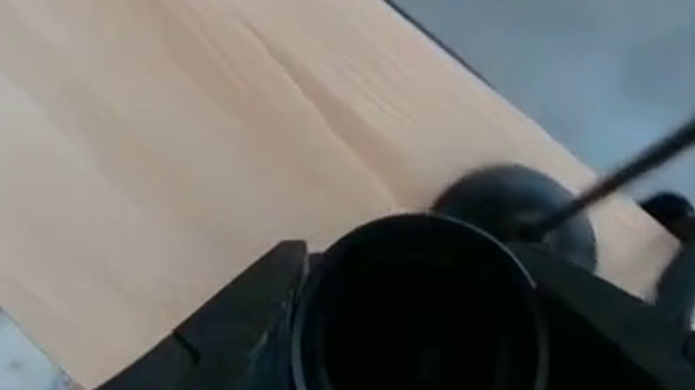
In terms of distance from the camera, does pixel column 272, row 320 exceed pixel column 135, row 146?
no
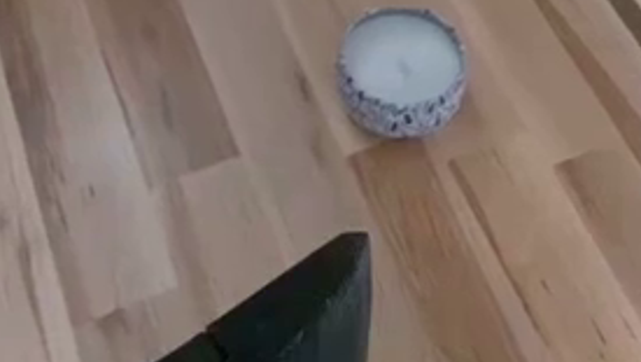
In terms of distance from the camera, does pixel column 602, row 241 exceed pixel column 583, row 15?
no
